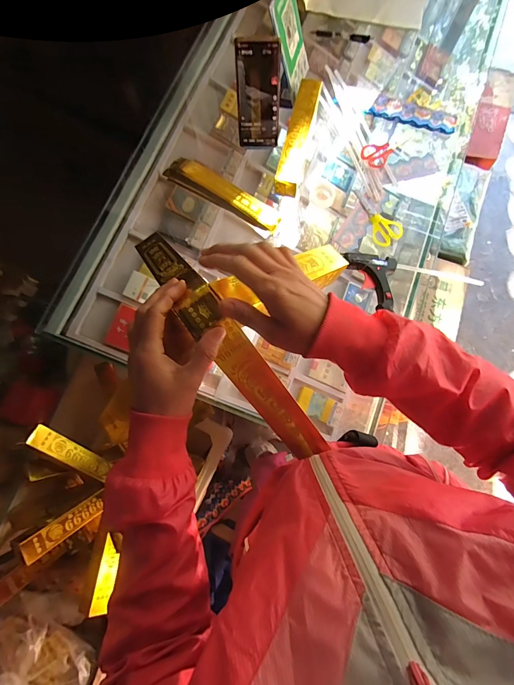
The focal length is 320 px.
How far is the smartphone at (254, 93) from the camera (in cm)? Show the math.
Edge pixels: (256, 39), (260, 147)
True size across the line of sight ≈ 19.2 cm
Size in pixels = √((260 − 256)² + (147 − 39)²) = 108 px
Distance from the camera = focal length × true size ÷ size in pixels = 320 × 19.2 ÷ 108 = 56.9 cm
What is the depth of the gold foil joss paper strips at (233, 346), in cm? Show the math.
Edge pixels: (146, 237), (312, 456)
True size across the line of sight ≈ 32.5 cm
Size in pixels = √((312 − 146)² + (456 − 237)²) = 275 px
Distance from the camera = focal length × true size ÷ size in pixels = 320 × 32.5 ÷ 275 = 37.8 cm
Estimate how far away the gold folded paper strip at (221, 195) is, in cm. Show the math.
Edge pixels: (171, 163), (279, 223)
True size across the line of sight ≈ 23.5 cm
Size in pixels = √((279 − 171)² + (223 − 163)²) = 124 px
Distance from the camera = focal length × true size ÷ size in pixels = 320 × 23.5 ÷ 124 = 60.6 cm
